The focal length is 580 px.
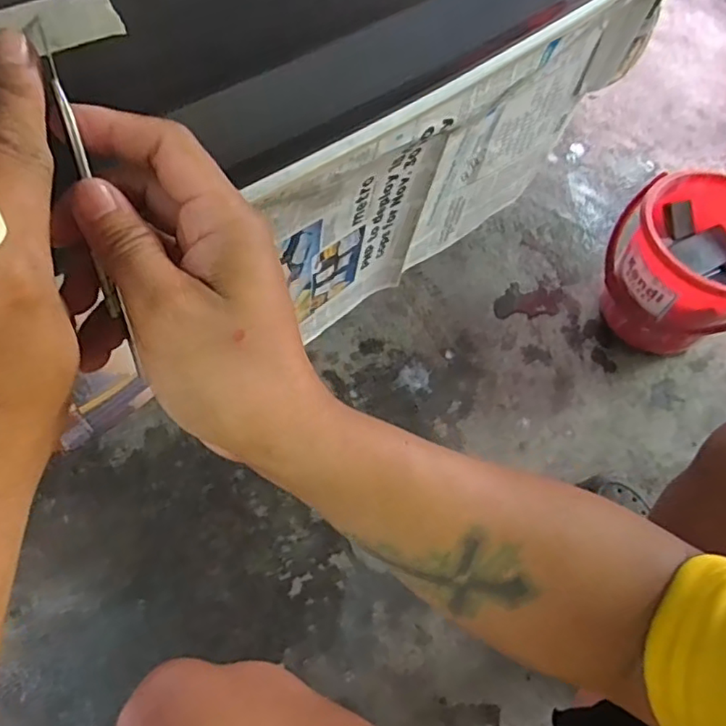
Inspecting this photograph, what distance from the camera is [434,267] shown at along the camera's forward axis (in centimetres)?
110.0

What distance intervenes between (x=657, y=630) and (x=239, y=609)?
2.094 ft

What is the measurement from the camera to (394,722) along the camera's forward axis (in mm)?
745

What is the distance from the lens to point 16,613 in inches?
30.03

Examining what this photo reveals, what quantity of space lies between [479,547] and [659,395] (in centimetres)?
86.3

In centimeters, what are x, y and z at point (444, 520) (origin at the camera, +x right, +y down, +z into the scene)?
(3.7, 7.2, 25.9)

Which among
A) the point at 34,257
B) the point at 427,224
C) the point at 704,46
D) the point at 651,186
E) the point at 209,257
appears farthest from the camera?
the point at 704,46

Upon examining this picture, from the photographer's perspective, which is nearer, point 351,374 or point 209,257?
point 209,257

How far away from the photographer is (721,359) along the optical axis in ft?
3.421

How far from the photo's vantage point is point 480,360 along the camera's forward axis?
101.1 cm

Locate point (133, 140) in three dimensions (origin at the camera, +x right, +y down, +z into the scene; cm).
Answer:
(-8.8, -8.5, 22.6)

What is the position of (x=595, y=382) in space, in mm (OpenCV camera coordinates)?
(409, 35, 1008)

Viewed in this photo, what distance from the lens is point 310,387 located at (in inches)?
9.47

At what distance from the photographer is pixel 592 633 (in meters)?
0.276

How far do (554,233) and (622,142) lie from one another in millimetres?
372

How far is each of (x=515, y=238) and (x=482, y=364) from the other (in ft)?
1.010

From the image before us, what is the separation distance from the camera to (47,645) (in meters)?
0.750

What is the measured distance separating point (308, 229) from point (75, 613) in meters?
0.647

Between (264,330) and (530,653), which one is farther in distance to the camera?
(530,653)

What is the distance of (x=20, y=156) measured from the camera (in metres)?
0.194

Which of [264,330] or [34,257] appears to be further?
[264,330]

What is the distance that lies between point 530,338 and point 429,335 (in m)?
0.182

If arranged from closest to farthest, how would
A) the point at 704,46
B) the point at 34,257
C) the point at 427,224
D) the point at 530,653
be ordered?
the point at 34,257 → the point at 530,653 → the point at 427,224 → the point at 704,46
